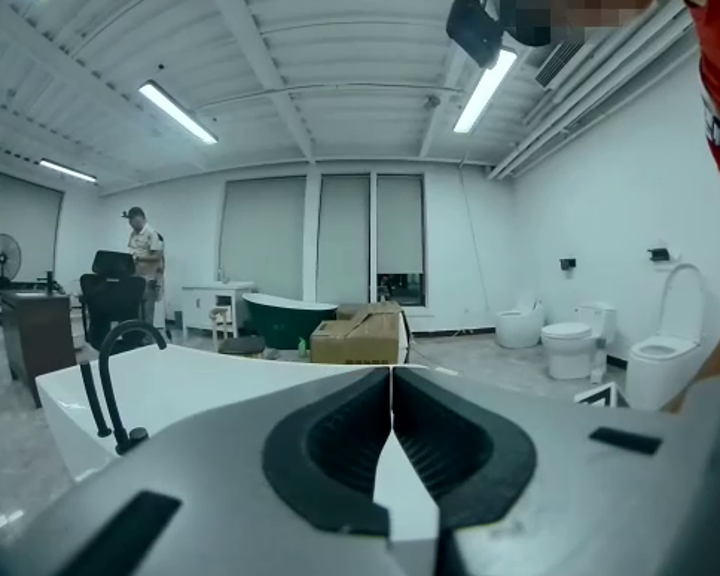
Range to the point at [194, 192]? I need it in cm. About 359.4 centimeters
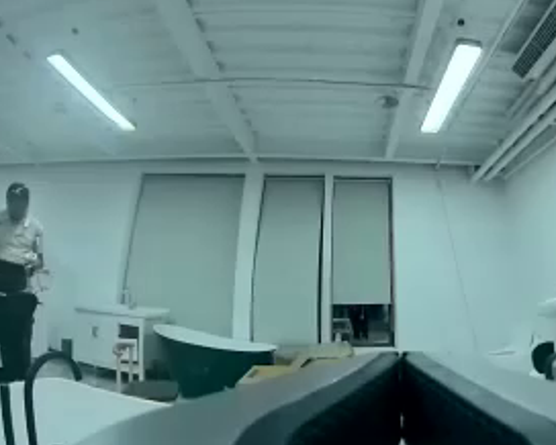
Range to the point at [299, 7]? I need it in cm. About 199.2 centimeters
